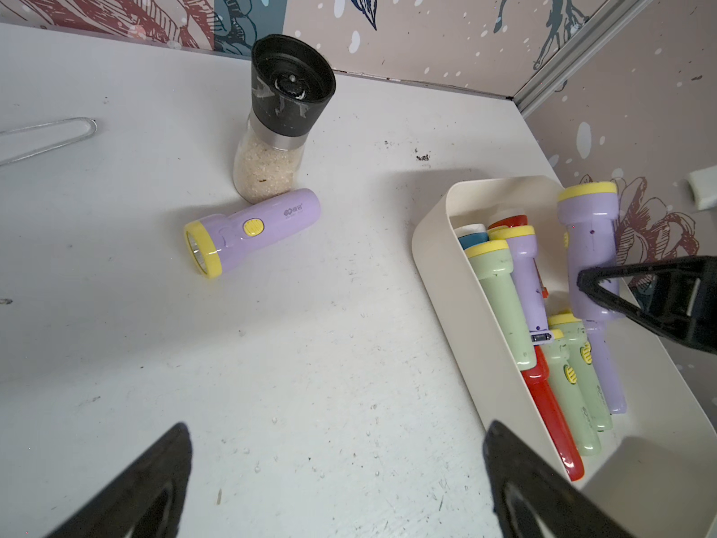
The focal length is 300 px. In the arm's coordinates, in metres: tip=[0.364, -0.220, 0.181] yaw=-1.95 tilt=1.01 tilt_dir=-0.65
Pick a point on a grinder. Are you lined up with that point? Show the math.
Grinder: at (280, 117)
Going straight down, the gripper lands at: (250, 433)
Error right in the image ≈ -0.022 m (as if seen from straight overhead; perspective puts the point's pixel right of the landing spot)
Error up in the image ≈ 0.187 m
Image right, in the arm's axes = (cos(yaw), sin(yaw)) = (cos(-1.95), sin(-1.95)) = (-0.370, -0.929)
Image up, in the arm's axes = (-sin(yaw), cos(yaw)) = (0.929, -0.370)
Move = error right × image right + error up × image up = -0.022 × (-0.370, -0.929) + 0.187 × (0.929, -0.370) = (0.182, -0.049) m
Target = tip + move = (0.364, -0.220) + (0.182, -0.049) = (0.546, -0.269) m
Length of the move = √(0.182² + (-0.049)²) = 0.188 m
Lined up (within 0.02 m)? 0.188 ≥ 0.02, so no
